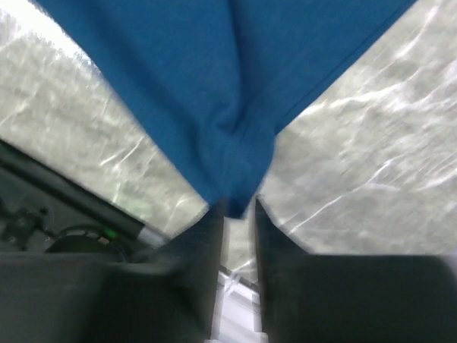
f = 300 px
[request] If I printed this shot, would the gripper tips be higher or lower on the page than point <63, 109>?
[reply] lower
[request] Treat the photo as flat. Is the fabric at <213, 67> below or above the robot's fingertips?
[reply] above
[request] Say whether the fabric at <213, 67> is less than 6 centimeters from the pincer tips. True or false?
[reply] false
